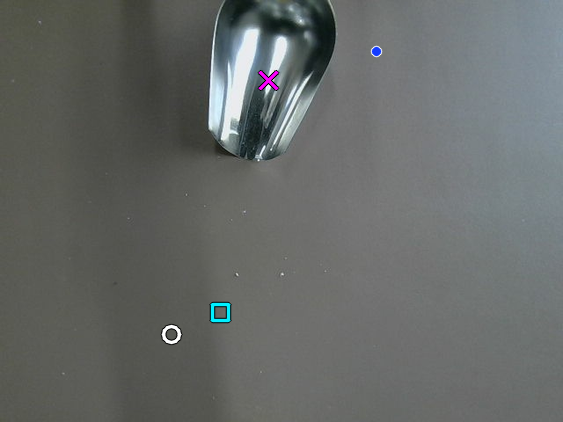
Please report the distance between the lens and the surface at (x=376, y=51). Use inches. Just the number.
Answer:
14.4
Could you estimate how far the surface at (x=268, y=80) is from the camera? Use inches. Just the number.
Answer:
13.4
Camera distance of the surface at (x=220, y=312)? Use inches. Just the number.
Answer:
14.1
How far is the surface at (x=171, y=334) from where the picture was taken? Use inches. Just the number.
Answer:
14.0
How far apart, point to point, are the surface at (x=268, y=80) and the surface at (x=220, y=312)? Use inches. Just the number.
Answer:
8.0
